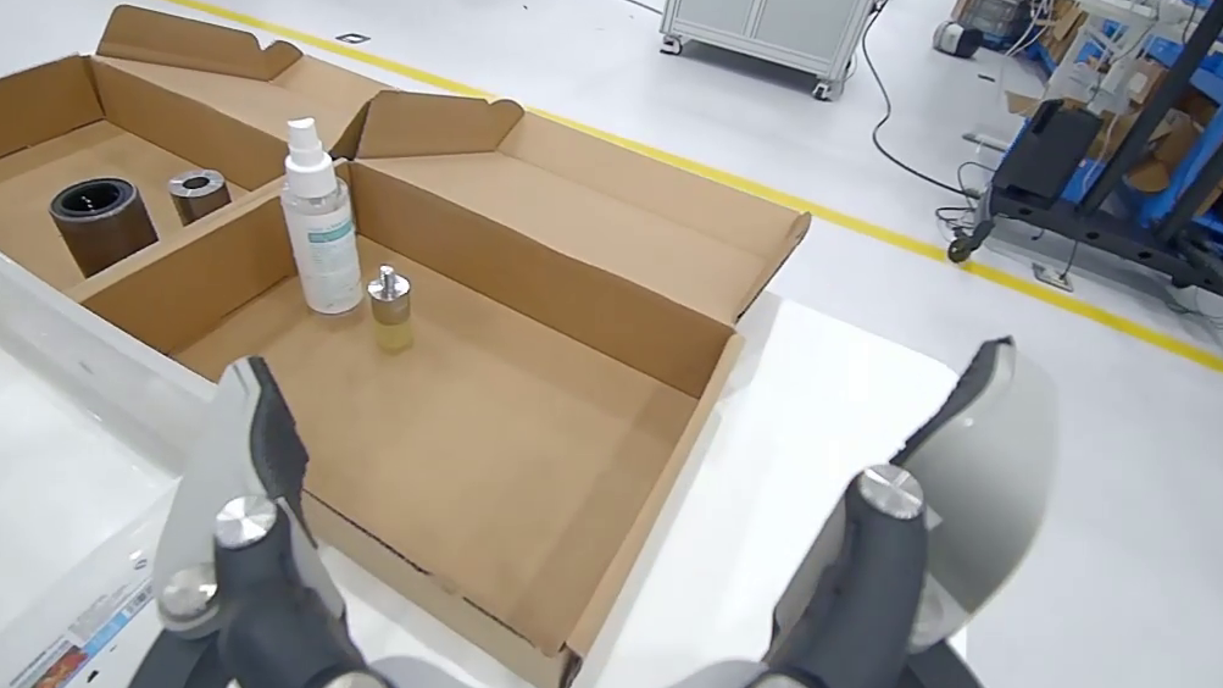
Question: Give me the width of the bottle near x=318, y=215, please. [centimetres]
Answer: around 3.9 centimeters

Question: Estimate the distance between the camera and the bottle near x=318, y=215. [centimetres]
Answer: around 36.3 centimeters

